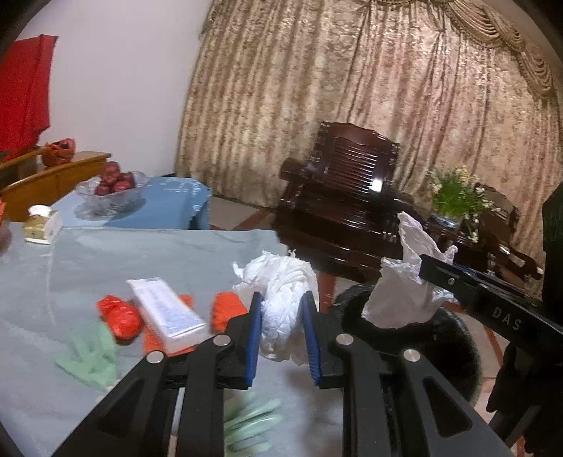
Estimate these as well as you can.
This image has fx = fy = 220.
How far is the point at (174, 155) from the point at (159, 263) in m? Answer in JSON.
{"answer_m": 2.30}
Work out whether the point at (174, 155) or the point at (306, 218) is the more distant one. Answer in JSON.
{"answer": "point at (174, 155)"}
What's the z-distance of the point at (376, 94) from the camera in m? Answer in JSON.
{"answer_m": 1.55}
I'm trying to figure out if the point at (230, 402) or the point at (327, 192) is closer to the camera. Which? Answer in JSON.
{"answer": "point at (230, 402)"}
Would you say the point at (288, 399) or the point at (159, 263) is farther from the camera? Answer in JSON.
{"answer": "point at (159, 263)"}
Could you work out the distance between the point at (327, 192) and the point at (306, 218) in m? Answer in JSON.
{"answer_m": 0.54}
